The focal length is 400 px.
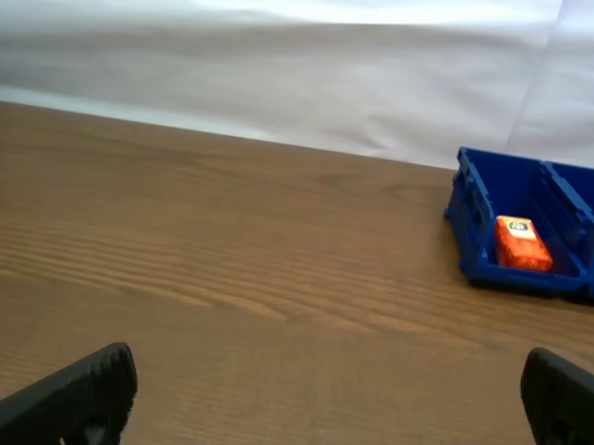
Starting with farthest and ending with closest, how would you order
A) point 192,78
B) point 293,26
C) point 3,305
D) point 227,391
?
1. point 192,78
2. point 293,26
3. point 3,305
4. point 227,391

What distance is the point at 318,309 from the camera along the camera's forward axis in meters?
0.34

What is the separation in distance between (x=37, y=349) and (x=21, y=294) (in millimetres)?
63

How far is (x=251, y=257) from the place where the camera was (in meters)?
0.39

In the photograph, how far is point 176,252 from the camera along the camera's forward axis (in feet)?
1.25

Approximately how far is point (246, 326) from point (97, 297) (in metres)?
0.12

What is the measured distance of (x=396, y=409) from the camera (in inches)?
10.40

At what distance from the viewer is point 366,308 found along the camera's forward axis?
0.34m

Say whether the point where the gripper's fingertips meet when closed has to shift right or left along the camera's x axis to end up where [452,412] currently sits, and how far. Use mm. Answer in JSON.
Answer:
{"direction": "right", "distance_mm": 100}

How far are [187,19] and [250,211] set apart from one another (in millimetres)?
286

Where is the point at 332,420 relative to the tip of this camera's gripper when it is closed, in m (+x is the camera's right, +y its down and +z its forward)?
(0.017, 0.091, 0.159)

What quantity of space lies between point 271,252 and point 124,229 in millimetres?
149

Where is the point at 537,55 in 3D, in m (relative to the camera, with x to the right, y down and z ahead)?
(0.302, -0.210, 0.482)

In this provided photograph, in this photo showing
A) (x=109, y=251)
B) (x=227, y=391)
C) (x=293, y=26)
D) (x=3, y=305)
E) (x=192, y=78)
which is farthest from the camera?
(x=192, y=78)

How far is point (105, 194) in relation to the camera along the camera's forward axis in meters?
0.46

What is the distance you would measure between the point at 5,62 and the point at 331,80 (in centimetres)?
49.0

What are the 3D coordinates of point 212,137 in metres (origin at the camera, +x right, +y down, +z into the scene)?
(-0.127, -0.128, 0.615)

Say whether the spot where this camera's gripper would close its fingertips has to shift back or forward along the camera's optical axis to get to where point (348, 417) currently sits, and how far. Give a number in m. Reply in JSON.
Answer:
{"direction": "forward", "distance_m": 0.162}

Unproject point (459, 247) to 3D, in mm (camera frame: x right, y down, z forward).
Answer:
(177, 28, 425)

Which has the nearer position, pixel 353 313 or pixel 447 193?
pixel 353 313

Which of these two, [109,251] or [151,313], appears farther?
[109,251]

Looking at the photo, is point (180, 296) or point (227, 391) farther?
point (180, 296)

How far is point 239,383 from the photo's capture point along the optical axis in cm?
27.4

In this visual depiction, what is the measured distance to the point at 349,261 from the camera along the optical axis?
1.289ft

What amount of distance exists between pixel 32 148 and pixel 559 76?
0.68 metres

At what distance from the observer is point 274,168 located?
545mm

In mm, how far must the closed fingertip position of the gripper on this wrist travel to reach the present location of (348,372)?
206
